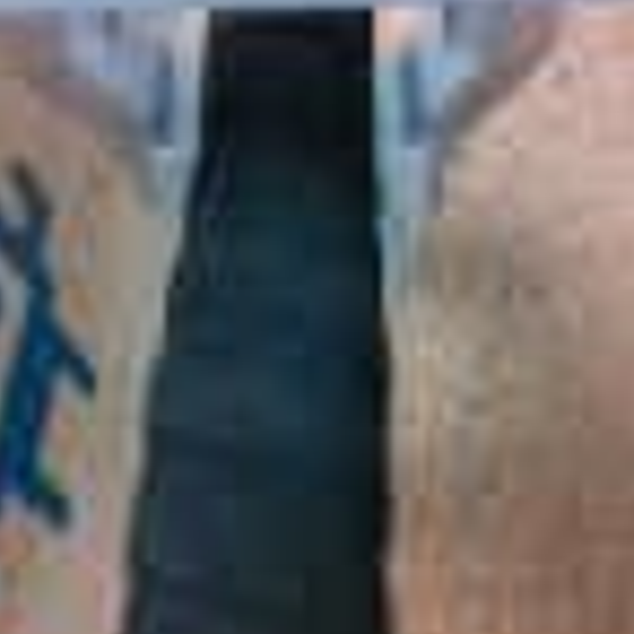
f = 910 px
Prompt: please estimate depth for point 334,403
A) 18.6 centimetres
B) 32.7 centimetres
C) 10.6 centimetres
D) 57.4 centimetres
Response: C) 10.6 centimetres

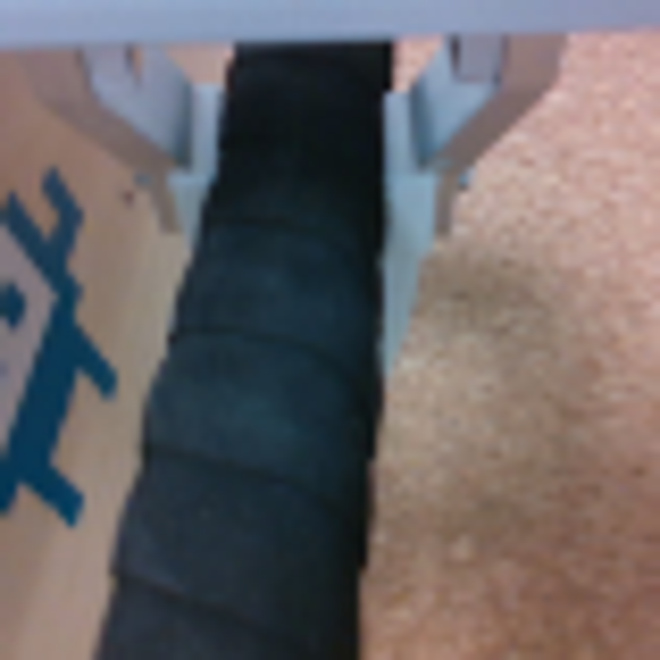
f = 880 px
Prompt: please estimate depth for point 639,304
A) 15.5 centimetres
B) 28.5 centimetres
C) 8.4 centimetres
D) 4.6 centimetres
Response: B) 28.5 centimetres

